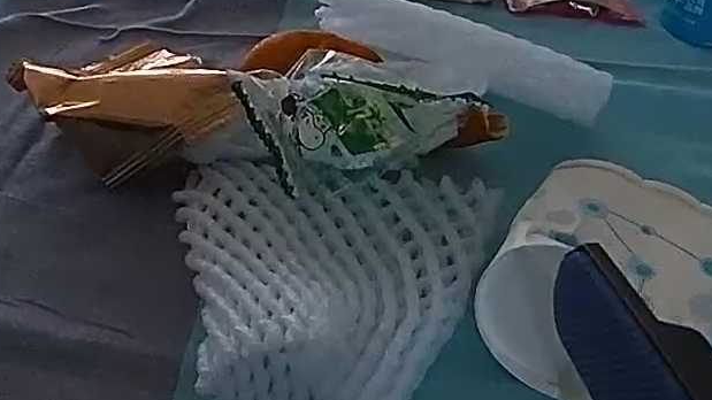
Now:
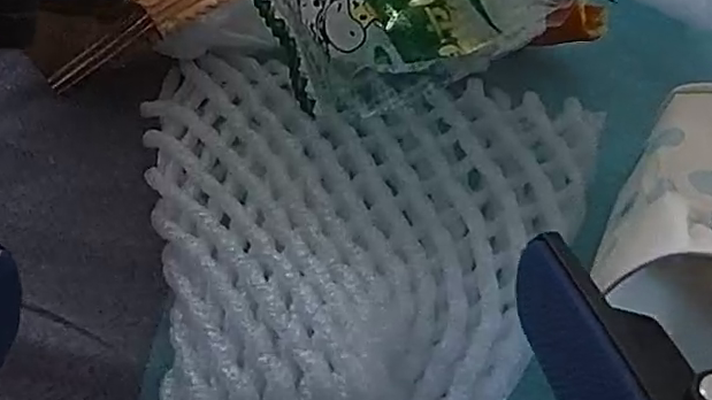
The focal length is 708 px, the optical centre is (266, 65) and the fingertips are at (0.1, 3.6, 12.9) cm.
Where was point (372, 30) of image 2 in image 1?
[328, 134]
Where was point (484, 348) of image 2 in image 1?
[408, 332]
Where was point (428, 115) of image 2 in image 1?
[374, 196]
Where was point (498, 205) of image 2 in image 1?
[421, 248]
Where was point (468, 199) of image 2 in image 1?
[400, 246]
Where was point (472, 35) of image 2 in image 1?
[396, 135]
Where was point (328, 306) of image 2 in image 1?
[306, 305]
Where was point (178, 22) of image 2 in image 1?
[198, 135]
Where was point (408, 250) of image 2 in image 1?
[358, 276]
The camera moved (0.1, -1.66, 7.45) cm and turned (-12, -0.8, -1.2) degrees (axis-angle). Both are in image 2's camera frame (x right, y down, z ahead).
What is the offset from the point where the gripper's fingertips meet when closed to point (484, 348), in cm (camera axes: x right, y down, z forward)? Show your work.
Match in image 1: (408, 332)
Lens distortion: large, but it has little effect on this depth
Corrected for the turn = (408, 332) rotated by (12, 0.8, 1.2) degrees = (407, 176)
Disparity in y = 176 - 348 = -172 px
Pixels from centre = 176 - 65 = 111 px
Depth = (focal length * move down - pixels from centre * move ahead) / disparity = (708 * (-1.66) - 111 * 7.45) / (-172) = (-1175.28 - 826.95) / (-172) = -2002.23 / (-172) = 11.6 cm
Right of the camera ~ 4.0 cm
Down from the camera ~ 5.2 cm
Offset = (right, down, depth) - fingertips = (4.0, 5.2, 11.6) - (0.1, 3.6, 12.9) = (3.9, 1.6, -1.3) cm
Between the fingers? maybe
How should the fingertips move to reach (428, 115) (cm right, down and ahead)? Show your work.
Match in image 1: (374, 196)
Lens distortion: small
Corrected for the turn = (374, 196) rotated by (12, 0.8, 1.2) degrees = (381, 49)
Disparity in y = 49 - 115 = -66 px
Pixels from centre = 49 - 65 = -16 px
Depth = (focal length * move down - pixels from centre * move ahead) / disparity = (708 * (-1.66) - (-16) * 7.45) / (-66) = (-1175.28 - (-119.2)) / (-66) = -1056.08 / (-66) = 16.0 cm
Right of the camera = (x - centre x) * depth / focal length = (428 - 266) * 16.0 / 708 = 3.7 cm
Down from the camera = (y - centre y) * depth / focal length = (115 - 65) * 16.0 / 708 = 1.1 cm
Offset = (right, down, depth) - fingertips = (3.7, 1.1, 16.0) - (0.1, 3.6, 12.9) = (3.6, -2.5, 3.1) cm
Between the fingers? no
